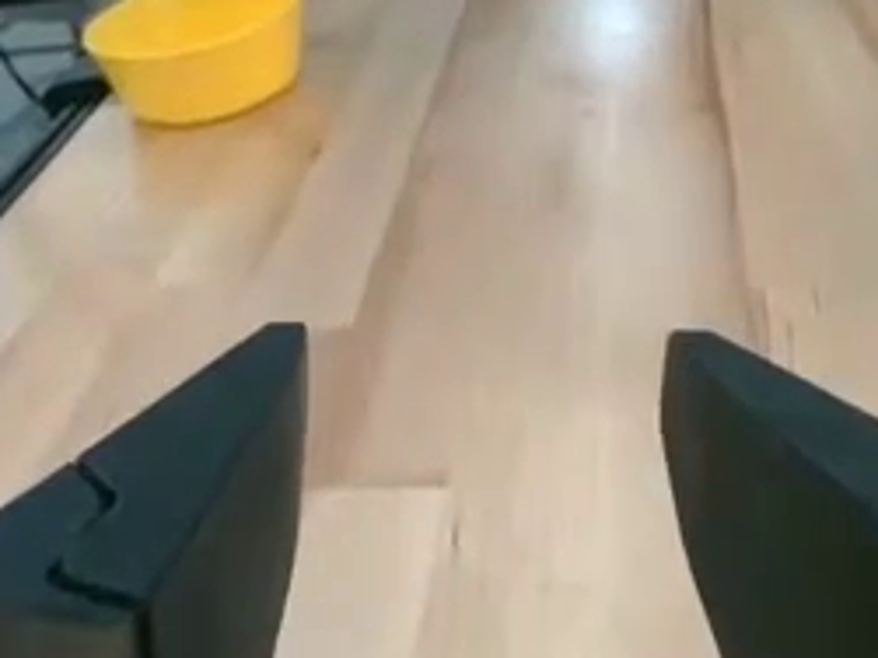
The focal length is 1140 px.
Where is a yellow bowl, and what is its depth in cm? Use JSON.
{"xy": [236, 61], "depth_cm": 57.9}
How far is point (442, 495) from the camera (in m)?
0.333
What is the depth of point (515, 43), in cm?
61.5
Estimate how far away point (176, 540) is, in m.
0.065
